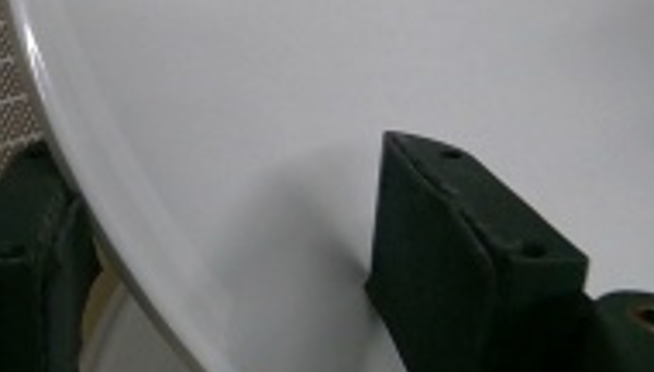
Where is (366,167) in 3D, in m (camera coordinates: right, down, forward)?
(0.005, -0.003, 0.111)

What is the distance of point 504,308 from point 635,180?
10.0cm

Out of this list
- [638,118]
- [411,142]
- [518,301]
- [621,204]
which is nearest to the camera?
[518,301]

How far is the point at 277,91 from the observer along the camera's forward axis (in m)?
0.10

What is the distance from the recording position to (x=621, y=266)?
14.4 centimetres

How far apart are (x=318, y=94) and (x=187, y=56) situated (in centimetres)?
2.3

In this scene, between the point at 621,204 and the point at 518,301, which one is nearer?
the point at 518,301

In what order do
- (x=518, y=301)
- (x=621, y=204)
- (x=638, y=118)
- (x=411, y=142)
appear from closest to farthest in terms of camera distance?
(x=518, y=301)
(x=411, y=142)
(x=621, y=204)
(x=638, y=118)

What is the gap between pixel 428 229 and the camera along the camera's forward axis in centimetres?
8.6

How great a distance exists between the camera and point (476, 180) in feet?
0.29

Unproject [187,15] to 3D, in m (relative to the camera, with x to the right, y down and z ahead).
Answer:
(-0.019, -0.023, 0.098)

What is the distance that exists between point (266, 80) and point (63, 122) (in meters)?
0.03

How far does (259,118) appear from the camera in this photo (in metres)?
0.10

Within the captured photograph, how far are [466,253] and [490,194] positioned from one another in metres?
0.01

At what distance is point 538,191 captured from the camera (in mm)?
141

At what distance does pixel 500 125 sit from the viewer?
14.3 cm

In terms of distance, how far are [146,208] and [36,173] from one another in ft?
0.05

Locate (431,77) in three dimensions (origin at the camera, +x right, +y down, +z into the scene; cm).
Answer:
(1.7, -1.9, 13.5)

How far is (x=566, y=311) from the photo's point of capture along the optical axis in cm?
7.7

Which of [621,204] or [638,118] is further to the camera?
[638,118]

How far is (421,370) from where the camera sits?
8.9 centimetres

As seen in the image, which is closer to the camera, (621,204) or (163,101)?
(163,101)
